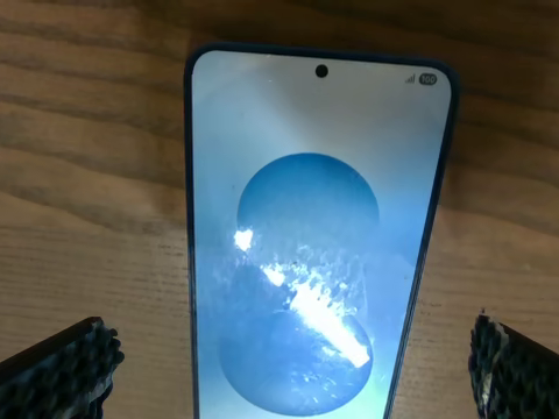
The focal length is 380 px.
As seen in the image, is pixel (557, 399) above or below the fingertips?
Below

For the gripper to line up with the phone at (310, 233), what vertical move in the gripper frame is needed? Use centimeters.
Up 1.4 centimeters

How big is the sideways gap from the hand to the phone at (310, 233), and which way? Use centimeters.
Right 0.6 centimeters

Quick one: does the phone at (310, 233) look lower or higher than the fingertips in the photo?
Higher

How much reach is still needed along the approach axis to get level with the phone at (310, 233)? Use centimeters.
3.2 centimeters

